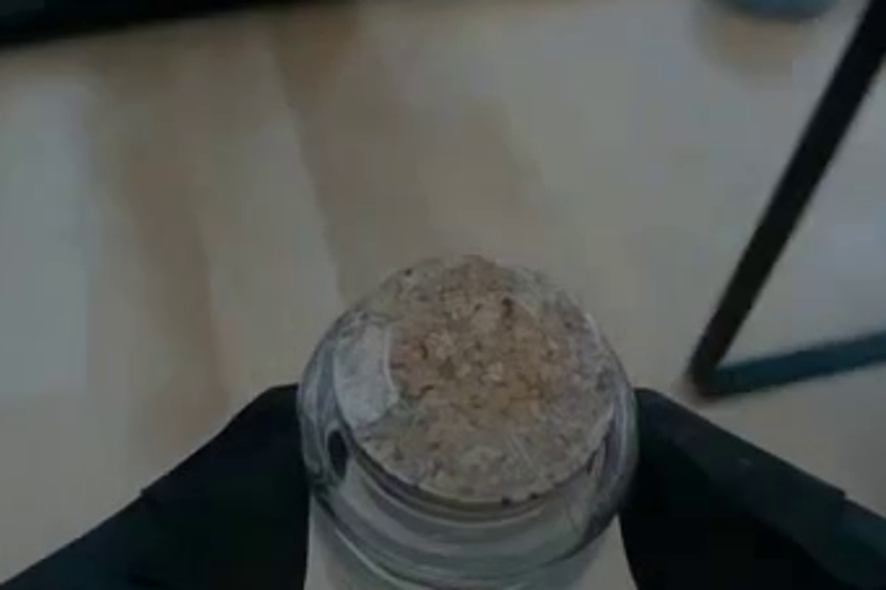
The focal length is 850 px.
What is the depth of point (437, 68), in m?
0.369
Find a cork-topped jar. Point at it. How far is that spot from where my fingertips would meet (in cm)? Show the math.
Where the fingertips would meet: at (467, 423), depth ~ 10.9 cm
Cork-topped jar: at (466, 391), depth ~ 9.1 cm
Forward = object depth - fingertip depth = 9.1 - 10.9 = -1.8 cm
Right of the fingertips ~ -0.2 cm
Down from the fingertips ~ -0.6 cm
Straight-line distance = sqrt(forward**2 + right**2 + down**2) = sqrt((-1.8)**2 + (-0.2)**2 + (-0.6)**2) = 1.9 cm
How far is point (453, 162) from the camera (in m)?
0.332
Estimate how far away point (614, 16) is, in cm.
39.0
